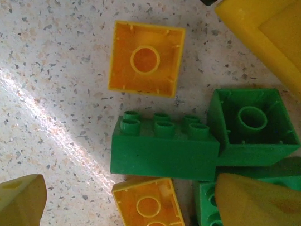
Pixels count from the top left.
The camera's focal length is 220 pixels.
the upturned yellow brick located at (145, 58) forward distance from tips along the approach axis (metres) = 0.03
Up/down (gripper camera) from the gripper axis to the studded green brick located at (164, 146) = up
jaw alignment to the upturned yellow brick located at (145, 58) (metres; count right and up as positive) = (0.01, 0.05)
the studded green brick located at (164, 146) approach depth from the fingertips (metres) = 0.01
